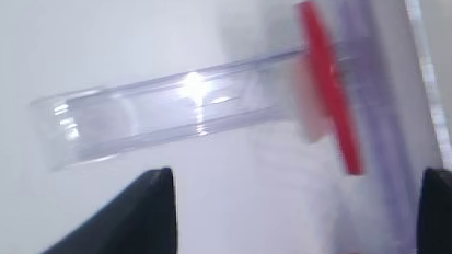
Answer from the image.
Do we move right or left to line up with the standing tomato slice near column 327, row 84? Pretty sure it's right.
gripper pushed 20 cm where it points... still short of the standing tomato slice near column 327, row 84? No.
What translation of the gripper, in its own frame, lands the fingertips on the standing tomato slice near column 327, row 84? Go 1.5 cm right, 2.1 cm down and 10.7 cm forward.
